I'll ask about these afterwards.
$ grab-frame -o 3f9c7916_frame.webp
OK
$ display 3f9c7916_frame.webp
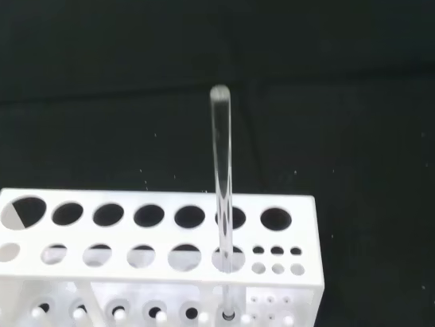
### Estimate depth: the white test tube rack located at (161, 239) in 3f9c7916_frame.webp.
about 32.6 cm

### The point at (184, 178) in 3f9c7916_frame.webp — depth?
about 47.5 cm

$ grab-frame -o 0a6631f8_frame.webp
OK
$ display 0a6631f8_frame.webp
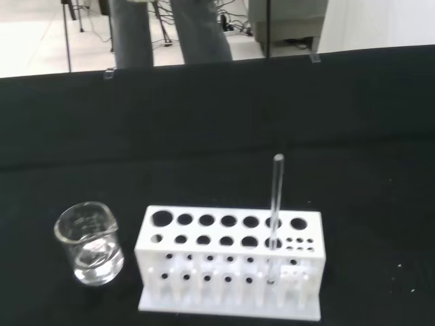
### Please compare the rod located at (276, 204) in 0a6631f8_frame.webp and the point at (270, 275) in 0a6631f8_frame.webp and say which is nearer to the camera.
the rod located at (276, 204) in 0a6631f8_frame.webp

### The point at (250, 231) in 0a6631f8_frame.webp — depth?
about 51.6 cm

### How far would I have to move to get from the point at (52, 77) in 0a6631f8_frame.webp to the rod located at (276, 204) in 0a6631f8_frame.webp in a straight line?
about 76.4 cm

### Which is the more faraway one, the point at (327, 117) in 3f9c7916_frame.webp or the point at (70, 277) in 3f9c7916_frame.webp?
the point at (327, 117) in 3f9c7916_frame.webp

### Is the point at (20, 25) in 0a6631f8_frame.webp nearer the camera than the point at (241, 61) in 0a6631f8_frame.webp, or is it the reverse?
the point at (241, 61) in 0a6631f8_frame.webp

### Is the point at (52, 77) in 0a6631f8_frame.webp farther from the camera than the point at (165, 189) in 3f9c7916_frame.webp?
yes

